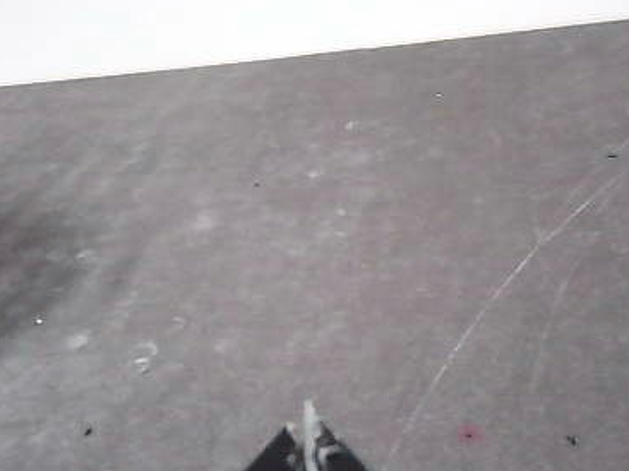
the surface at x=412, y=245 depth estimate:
42.0 centimetres
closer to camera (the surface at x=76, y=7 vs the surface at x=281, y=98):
the surface at x=281, y=98
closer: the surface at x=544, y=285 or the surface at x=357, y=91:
the surface at x=544, y=285
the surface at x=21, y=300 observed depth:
42.6 centimetres
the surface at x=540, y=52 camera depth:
67.0 centimetres
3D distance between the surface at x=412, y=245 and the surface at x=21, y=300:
21.8 centimetres
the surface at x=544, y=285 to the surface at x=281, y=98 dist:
35.1 centimetres
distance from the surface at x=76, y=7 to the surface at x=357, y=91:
30.5 centimetres
